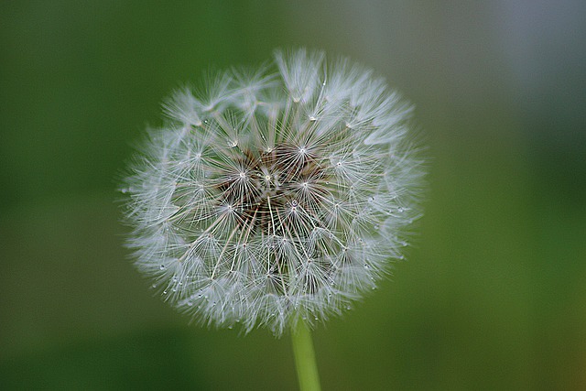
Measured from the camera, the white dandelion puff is 0.131 m away.
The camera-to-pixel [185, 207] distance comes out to 0.138 m.
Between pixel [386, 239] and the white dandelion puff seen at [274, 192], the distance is 0.019 m.
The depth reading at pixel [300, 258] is 0.132 m.
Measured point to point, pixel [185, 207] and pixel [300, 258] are 0.020 m apart.
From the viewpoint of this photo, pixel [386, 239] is 0.138 m away.
